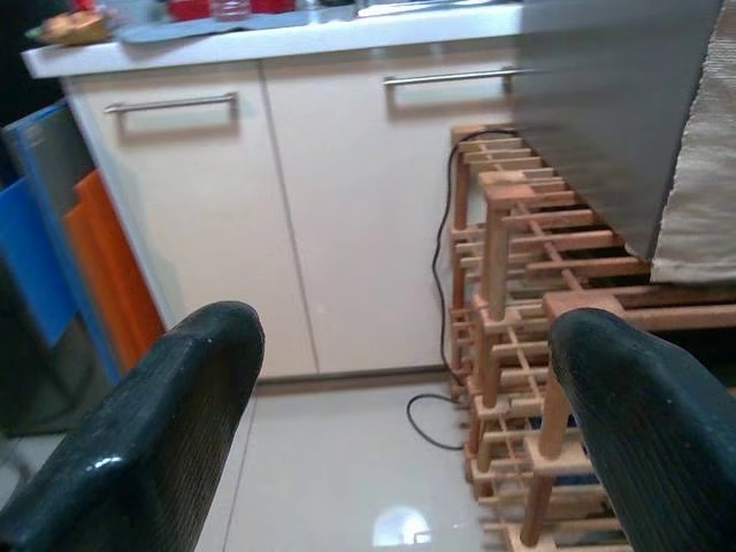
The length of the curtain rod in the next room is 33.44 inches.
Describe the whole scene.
Two dark gripper fingers reach into a room with a shiny pale tiled floor and pale cabinets under a white countertop. On the right, a wooden slatted rack stands beneath a large grey object partly covered by a light cloth, with a black cable hanging nearby. Blue and orange panels are visible on the left.
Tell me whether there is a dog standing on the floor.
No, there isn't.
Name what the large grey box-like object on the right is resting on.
A wooden slatted rack.
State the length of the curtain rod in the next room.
The curtain rod in the next room is 33.44 inches long.
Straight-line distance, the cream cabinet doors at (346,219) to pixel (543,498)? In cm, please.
54.4
